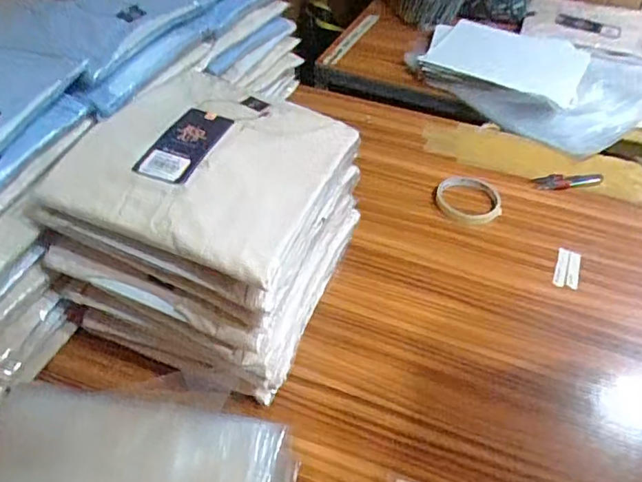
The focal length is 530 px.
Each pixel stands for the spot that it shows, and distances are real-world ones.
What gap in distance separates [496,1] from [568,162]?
52.6 cm

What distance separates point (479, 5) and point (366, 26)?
258 mm

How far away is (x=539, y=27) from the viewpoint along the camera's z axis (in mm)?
1093

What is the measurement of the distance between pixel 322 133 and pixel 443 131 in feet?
1.127

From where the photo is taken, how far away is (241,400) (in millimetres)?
508

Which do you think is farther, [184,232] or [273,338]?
[273,338]

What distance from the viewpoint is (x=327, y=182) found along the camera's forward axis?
49.8 cm

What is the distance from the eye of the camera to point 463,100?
2.951ft

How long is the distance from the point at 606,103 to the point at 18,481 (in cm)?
93.9

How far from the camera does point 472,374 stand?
1.800ft

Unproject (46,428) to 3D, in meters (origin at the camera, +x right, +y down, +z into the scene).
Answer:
(-0.235, 0.160, 0.455)

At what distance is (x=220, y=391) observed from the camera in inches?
19.90

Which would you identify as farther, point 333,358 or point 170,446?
point 333,358

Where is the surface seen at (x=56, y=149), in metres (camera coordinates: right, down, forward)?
(-0.237, -0.082, 0.477)

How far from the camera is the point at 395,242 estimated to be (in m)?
0.674

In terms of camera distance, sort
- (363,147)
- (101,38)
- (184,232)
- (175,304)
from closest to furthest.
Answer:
1. (184,232)
2. (175,304)
3. (101,38)
4. (363,147)

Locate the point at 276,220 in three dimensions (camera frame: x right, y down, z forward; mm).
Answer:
(-38, -18, 459)

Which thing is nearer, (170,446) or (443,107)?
(170,446)

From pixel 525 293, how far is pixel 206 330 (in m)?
0.376

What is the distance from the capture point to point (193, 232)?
1.365ft

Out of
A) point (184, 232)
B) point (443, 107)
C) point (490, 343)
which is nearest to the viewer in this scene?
point (184, 232)

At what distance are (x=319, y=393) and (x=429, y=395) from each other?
0.109m

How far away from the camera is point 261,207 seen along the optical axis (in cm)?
46.0
